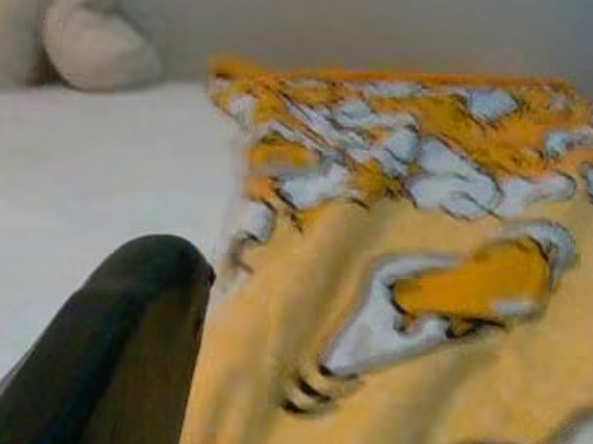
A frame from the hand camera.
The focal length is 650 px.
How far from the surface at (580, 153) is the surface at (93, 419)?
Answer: ~79.4 centimeters.
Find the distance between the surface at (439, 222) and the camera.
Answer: ~59.6 centimeters.
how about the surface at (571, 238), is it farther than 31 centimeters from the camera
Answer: Yes.
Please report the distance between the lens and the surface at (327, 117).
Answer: ~100.5 centimeters.
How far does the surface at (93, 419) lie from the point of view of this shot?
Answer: ~6.5 centimeters.
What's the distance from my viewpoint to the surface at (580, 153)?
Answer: ~76.3 centimeters.
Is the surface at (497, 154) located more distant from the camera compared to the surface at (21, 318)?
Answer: Yes.
